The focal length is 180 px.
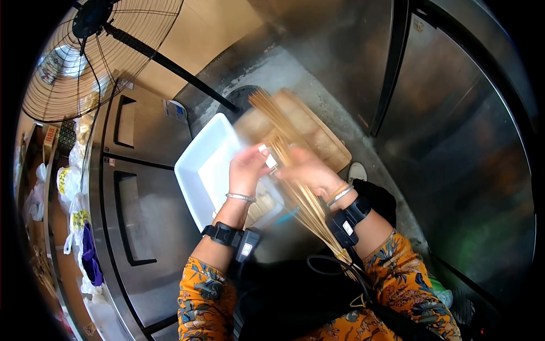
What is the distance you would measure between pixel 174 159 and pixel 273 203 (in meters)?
0.556

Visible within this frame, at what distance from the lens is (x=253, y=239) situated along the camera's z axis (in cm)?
29.2

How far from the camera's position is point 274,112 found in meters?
0.526

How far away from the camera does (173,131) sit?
83.8cm

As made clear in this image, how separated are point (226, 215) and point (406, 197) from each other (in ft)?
3.203

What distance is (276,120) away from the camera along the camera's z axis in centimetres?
51.7

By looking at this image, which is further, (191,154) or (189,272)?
(191,154)

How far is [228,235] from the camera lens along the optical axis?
10.99 inches

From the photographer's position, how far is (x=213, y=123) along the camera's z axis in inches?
19.67

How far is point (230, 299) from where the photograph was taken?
0.282m

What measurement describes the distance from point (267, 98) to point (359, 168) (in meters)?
0.510

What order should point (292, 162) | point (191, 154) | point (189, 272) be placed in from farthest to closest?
point (191, 154) → point (292, 162) → point (189, 272)

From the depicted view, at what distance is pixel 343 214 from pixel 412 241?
0.706 m

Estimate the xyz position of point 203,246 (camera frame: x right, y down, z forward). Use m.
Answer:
(-0.135, 0.127, 0.271)

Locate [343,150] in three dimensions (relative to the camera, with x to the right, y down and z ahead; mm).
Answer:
(177, -66, 458)

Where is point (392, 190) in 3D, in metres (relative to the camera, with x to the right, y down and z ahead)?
(0.530, 0.076, 0.700)

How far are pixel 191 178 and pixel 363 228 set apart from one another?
0.542 m

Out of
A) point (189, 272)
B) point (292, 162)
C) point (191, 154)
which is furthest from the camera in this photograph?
point (191, 154)

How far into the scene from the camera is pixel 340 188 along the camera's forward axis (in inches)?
11.28

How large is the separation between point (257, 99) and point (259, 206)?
35.7 cm

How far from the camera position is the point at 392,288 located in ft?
0.604
